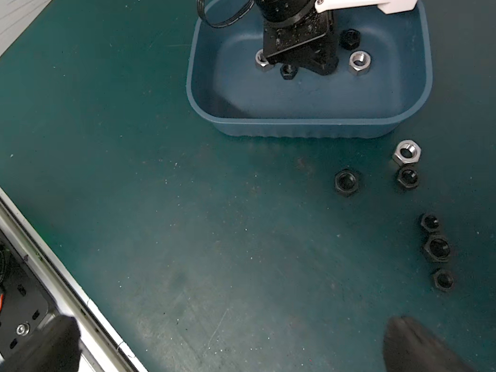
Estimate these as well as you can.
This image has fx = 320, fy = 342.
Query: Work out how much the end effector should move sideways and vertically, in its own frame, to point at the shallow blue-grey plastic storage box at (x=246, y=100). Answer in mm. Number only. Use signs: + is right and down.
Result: (26, 35)
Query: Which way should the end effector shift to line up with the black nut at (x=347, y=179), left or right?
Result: right
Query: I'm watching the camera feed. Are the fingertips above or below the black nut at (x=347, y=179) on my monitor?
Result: below
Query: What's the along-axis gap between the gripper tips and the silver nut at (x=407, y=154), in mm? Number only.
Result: 249
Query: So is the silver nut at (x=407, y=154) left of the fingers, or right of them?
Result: right
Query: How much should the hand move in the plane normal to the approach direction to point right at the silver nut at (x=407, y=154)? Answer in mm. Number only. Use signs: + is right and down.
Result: (197, 66)
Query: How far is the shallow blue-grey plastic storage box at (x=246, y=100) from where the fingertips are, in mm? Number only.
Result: 333
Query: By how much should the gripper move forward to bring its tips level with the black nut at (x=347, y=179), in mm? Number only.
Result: 241
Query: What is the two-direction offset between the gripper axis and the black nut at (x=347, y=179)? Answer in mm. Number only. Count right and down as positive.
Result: (133, 91)
